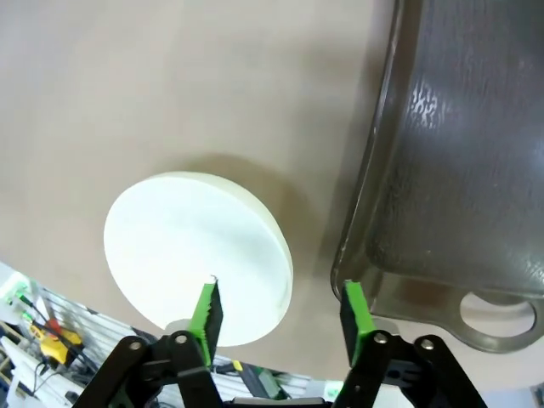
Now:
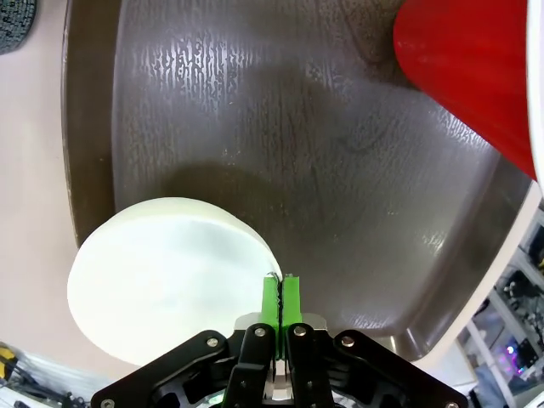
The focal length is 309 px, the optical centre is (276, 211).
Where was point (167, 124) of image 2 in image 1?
[476, 24]
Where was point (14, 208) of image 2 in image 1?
[226, 95]
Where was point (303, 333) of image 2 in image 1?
on the gripper
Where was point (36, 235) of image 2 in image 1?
[253, 136]
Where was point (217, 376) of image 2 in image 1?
on the gripper
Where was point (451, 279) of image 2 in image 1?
out of view
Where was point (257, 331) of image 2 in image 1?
on the gripper
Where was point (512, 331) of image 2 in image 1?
out of view
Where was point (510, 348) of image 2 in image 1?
out of view
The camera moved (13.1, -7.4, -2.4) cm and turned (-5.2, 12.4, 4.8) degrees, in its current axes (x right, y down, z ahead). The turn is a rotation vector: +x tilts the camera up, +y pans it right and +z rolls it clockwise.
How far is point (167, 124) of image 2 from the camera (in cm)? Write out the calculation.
Match in image 1: (476, 24)
Lens distortion: too large to triangulate
Depth ≈ 15.4 cm
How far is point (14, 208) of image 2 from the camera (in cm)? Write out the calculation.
Match in image 1: (226, 95)
Lens distortion: too large to triangulate
Depth ≈ 17.4 cm
